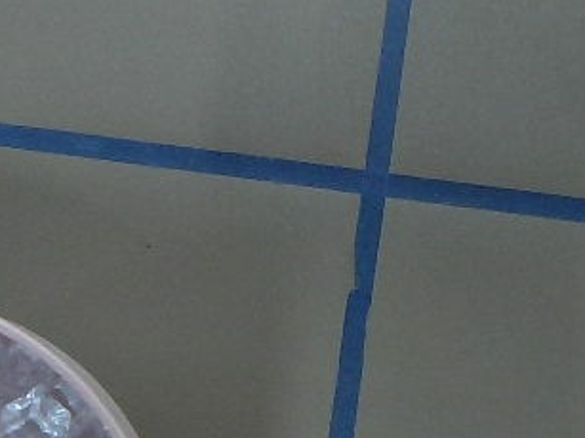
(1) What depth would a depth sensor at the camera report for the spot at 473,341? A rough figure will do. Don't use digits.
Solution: Three hundred sixty millimetres
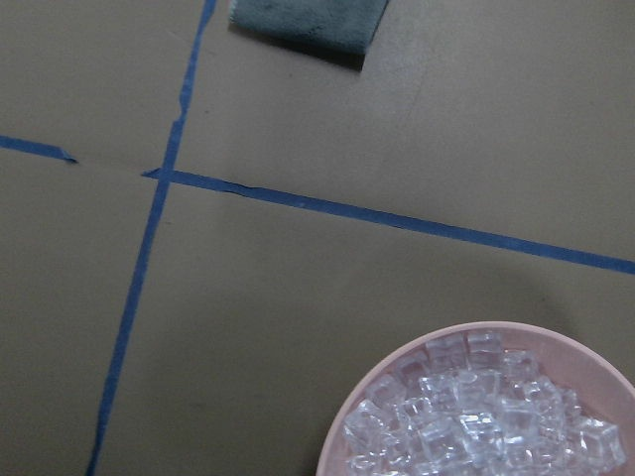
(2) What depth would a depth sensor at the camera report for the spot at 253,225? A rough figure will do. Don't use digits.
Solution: Three hundred sixty-eight millimetres
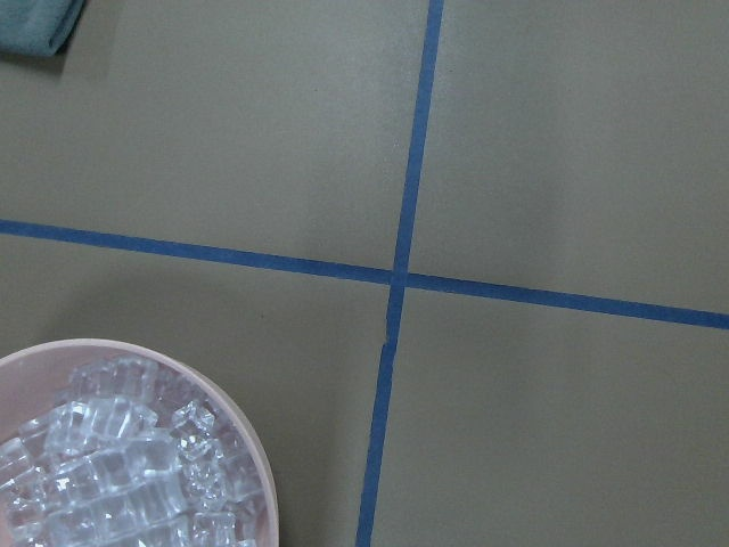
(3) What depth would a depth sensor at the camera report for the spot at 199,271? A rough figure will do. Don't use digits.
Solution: Three hundred sixty-nine millimetres
